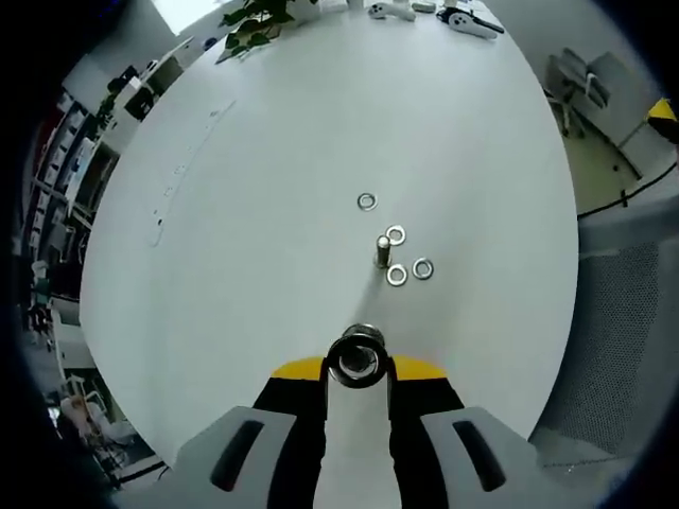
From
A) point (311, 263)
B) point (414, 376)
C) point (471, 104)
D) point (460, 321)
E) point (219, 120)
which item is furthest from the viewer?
point (219, 120)

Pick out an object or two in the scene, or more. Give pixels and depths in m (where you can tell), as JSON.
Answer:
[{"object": "threaded stud", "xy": [383, 251], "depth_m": 0.157}, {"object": "metal nut-like ring", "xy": [357, 355]}, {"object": "white table", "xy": [244, 265], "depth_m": 0.222}]

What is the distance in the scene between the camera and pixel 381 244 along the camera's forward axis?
14.6cm

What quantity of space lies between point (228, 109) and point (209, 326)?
1.199 feet

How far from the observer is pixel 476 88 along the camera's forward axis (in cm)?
24.3

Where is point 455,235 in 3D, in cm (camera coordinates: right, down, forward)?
(9.7, -2.2, 20.2)

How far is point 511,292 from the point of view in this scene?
18.3cm

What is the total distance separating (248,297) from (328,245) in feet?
0.330

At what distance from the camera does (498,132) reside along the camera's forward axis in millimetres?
222

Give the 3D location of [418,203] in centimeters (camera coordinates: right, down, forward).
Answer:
(6.3, -5.6, 21.3)

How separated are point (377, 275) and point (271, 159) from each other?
0.192 metres

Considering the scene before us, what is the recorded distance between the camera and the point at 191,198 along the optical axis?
0.256m

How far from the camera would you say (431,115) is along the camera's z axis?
0.775ft

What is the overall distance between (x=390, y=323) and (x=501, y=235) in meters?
0.144

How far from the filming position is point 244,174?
0.248 meters

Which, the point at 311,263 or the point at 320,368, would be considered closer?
the point at 320,368

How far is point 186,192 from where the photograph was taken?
0.261m

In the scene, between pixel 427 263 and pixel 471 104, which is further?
pixel 471 104
